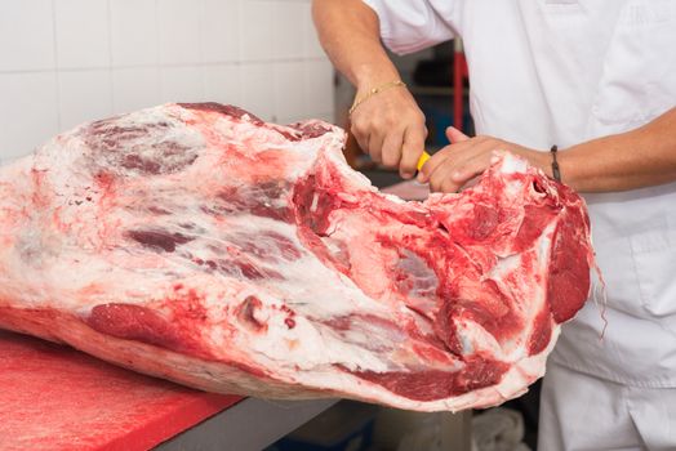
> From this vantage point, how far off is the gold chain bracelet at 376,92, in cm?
165.1
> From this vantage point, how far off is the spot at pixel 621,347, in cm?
173.0
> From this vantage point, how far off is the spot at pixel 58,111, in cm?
192.9
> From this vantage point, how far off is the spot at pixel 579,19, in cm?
169.8
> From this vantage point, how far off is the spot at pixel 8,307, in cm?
137.9
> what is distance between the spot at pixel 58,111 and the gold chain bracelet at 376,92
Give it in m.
0.504
